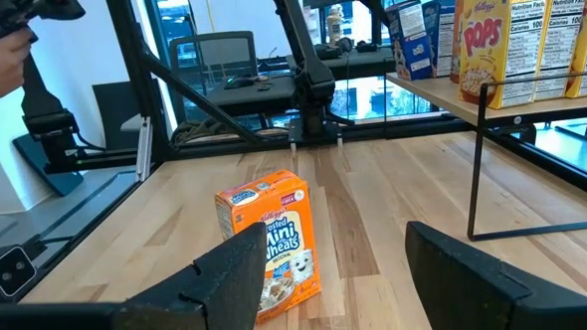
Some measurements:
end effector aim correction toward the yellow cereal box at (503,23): right 17.6 cm / up 8.9 cm
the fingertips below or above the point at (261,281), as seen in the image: above
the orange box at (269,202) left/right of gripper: left
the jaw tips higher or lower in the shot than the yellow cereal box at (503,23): lower
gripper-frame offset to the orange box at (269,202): left 4.5 cm / down 5.7 cm / forward 15.0 cm
